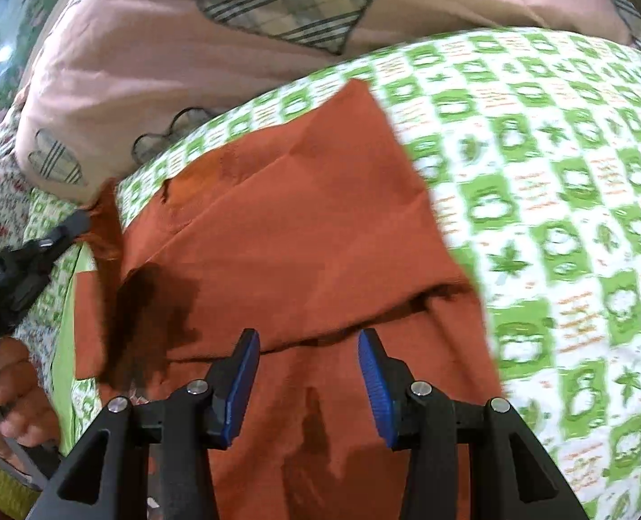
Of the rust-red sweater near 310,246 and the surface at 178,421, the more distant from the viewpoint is the rust-red sweater near 310,246.
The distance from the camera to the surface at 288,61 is 0.274 meters.
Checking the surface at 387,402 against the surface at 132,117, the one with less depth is the surface at 387,402.
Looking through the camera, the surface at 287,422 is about 0.165 meters away.
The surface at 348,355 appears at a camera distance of 0.168 meters.
